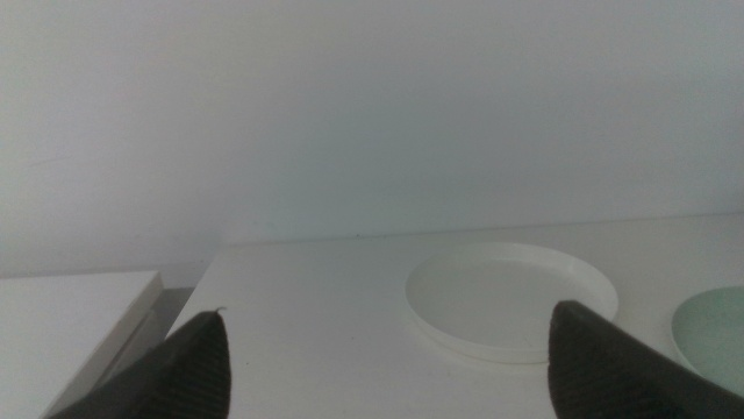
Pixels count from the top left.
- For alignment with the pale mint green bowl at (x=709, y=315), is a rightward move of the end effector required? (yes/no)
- yes
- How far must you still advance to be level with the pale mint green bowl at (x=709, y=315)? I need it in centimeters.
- 26.9 cm
